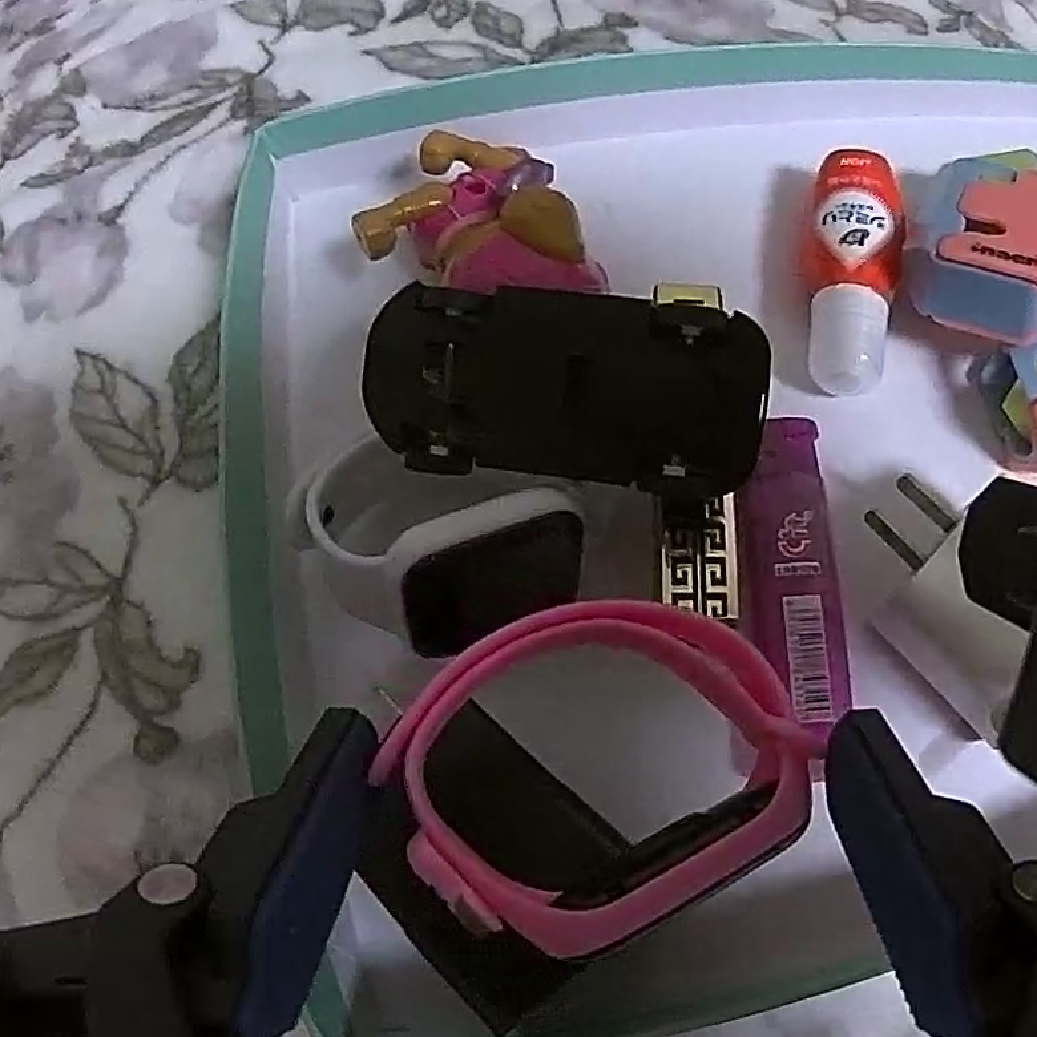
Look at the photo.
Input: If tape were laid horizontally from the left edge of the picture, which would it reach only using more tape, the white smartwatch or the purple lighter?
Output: the purple lighter
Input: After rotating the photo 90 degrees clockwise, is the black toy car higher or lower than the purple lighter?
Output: higher
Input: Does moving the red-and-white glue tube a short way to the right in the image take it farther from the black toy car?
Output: yes
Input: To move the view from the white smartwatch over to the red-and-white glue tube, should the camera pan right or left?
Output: right
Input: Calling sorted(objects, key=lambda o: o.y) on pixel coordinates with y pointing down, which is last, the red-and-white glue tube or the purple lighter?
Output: the purple lighter
